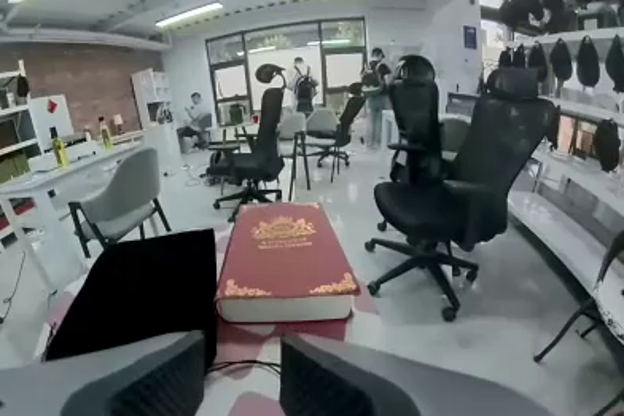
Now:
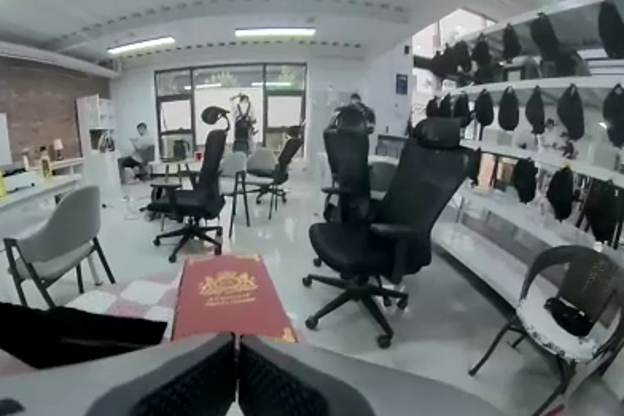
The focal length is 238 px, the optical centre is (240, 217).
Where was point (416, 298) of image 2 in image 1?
[486, 272]
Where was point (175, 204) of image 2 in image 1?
[234, 167]
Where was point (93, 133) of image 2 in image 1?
[150, 106]
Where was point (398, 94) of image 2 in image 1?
[467, 48]
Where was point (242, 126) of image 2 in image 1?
[301, 89]
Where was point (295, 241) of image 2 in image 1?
[358, 205]
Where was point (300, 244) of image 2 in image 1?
[363, 208]
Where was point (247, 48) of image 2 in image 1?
[299, 6]
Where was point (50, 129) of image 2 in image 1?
[108, 106]
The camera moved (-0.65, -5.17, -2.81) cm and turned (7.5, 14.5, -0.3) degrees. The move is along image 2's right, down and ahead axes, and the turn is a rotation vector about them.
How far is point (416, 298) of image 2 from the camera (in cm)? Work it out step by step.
Match in image 1: (486, 272)
Lens distortion: too large to triangulate
Depth by eye ≈ 133.9 cm
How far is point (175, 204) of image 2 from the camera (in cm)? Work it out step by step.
Match in image 1: (234, 167)
Lens distortion: small
Without the rotation = (234, 167) rotated by (-7.5, -14.5, 0.3) degrees = (173, 197)
Shift in y = 197 - 204 = -7 px, too small to triangulate
Depth by eye ≈ 176.8 cm
